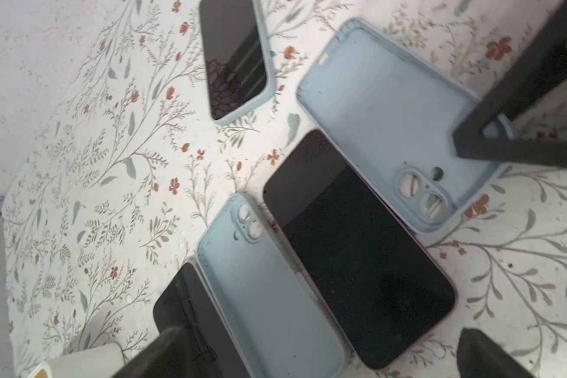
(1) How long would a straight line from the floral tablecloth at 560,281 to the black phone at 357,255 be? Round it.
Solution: ~11 cm.
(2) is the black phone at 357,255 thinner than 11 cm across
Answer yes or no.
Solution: Yes.
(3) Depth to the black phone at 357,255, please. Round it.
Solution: ~19 cm.
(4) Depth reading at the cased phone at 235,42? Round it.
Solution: ~27 cm.
